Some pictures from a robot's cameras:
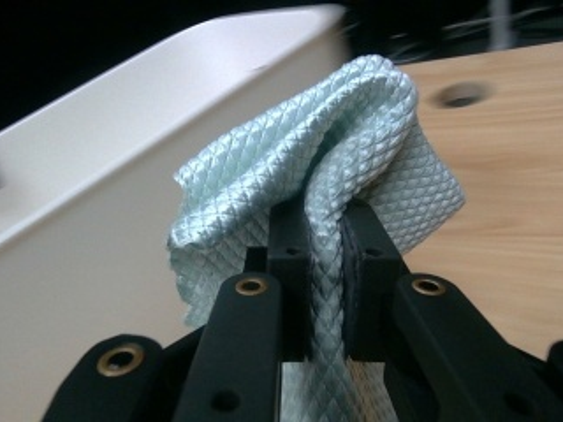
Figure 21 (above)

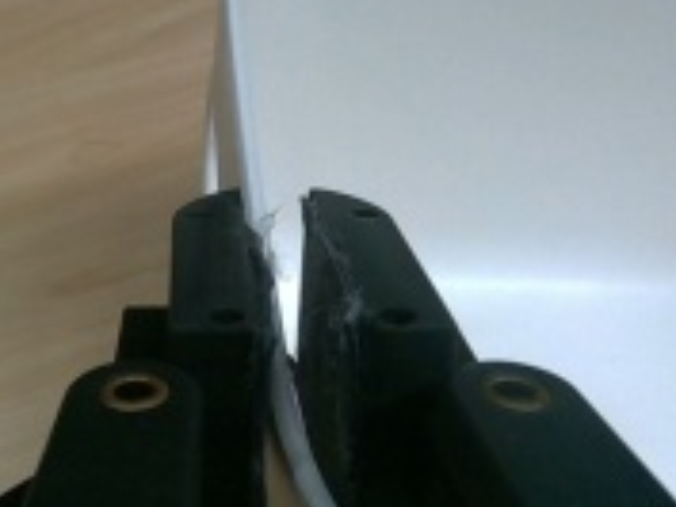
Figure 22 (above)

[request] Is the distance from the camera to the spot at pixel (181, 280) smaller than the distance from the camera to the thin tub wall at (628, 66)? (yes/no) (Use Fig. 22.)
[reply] Yes.
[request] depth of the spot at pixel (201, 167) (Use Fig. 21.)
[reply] It's about 0.099 m away.
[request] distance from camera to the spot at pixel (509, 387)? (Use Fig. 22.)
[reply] Looks like 0.080 m.
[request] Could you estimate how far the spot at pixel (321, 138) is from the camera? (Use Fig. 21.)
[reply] Roughly 0.097 m.
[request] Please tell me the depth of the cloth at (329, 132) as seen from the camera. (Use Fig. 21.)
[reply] The camera is 0.098 m from the cloth at (329, 132).
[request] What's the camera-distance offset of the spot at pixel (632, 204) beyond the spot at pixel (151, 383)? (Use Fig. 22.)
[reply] My estimate is 0.207 m.
